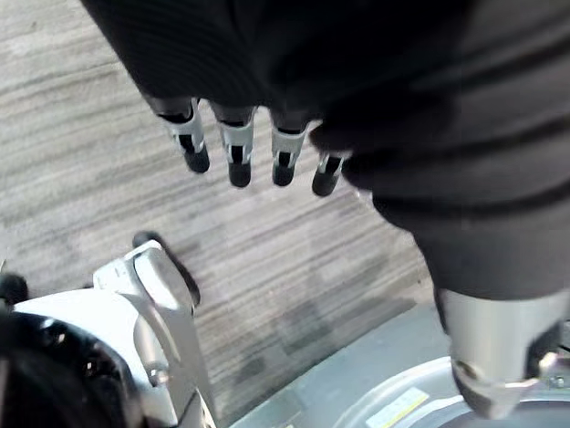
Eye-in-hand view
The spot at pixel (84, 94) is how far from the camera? about 544 millimetres
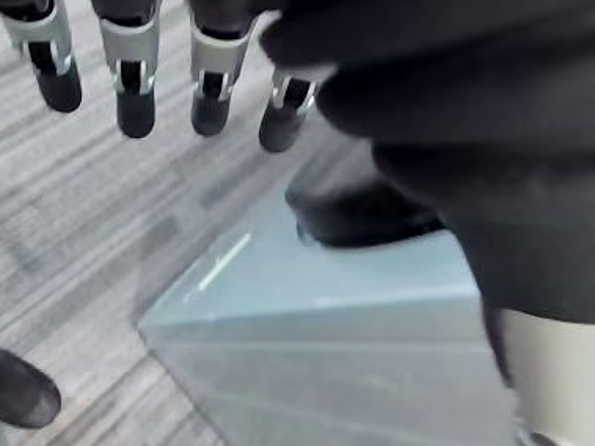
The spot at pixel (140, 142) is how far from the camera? about 614 millimetres
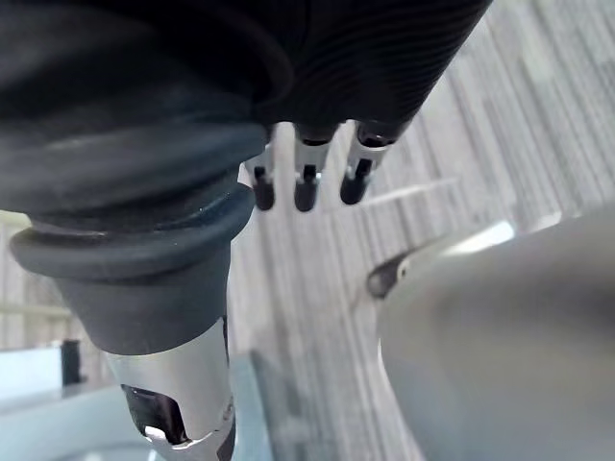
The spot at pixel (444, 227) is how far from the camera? about 547 millimetres
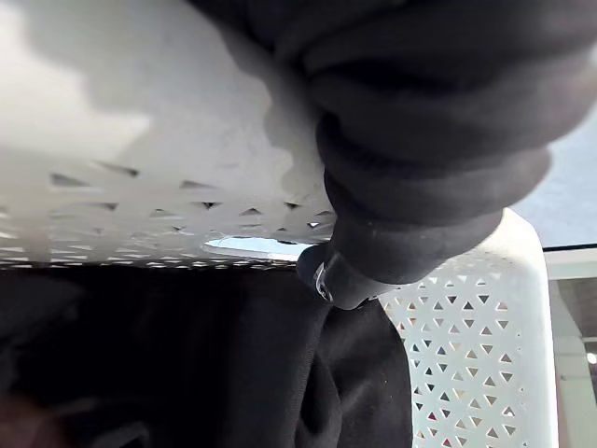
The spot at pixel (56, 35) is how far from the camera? about 34 millimetres
